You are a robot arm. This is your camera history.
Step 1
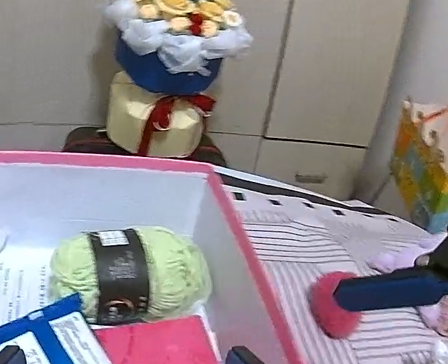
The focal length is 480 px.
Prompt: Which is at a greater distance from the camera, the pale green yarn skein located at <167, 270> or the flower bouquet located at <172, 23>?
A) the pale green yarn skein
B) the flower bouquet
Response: B

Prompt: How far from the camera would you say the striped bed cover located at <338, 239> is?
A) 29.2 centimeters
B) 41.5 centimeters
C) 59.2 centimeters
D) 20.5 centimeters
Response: C

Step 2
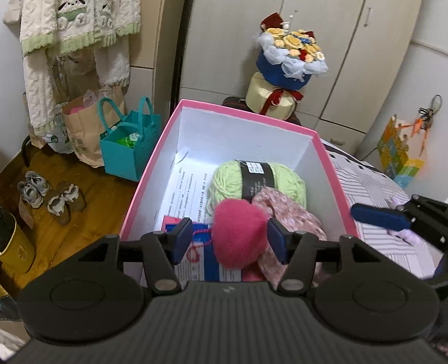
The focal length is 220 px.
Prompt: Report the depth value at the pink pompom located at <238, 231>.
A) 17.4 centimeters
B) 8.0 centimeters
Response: A

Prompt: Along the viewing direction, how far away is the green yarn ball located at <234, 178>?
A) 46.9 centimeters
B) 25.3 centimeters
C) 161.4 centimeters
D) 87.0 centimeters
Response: B

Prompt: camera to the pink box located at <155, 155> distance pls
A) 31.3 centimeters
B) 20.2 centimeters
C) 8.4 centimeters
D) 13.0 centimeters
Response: B

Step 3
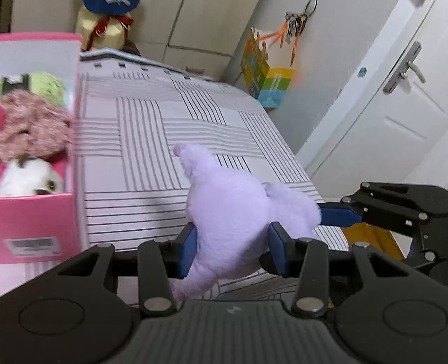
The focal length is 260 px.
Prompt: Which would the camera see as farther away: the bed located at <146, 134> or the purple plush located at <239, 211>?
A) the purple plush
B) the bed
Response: B

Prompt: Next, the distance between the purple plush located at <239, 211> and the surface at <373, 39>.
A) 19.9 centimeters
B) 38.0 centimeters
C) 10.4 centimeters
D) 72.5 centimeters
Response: D

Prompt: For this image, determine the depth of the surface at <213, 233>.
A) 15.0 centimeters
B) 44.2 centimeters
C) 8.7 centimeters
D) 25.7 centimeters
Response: A

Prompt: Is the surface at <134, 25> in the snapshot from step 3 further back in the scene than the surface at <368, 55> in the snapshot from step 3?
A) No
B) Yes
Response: B

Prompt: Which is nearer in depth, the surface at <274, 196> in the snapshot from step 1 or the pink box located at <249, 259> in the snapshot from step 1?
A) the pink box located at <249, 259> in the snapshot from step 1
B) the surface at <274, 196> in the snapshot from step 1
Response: A

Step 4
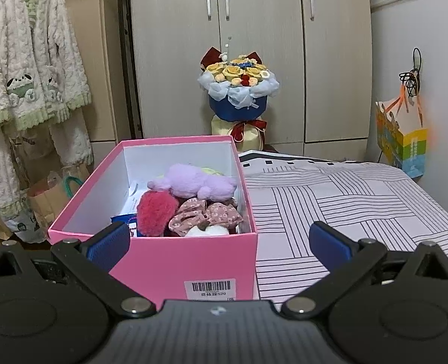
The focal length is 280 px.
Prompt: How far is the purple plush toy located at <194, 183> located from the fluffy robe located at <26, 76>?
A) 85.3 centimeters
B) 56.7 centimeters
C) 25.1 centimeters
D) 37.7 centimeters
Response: A

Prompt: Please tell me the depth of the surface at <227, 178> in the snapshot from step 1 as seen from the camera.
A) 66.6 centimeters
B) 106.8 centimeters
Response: A

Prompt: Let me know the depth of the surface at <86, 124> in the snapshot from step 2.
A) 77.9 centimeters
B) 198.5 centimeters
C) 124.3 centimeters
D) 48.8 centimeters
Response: A

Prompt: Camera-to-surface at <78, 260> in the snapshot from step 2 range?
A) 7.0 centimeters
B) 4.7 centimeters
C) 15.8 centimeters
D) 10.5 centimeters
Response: A

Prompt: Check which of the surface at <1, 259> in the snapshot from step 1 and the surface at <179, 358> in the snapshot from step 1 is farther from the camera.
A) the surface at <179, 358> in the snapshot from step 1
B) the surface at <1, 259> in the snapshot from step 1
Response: B

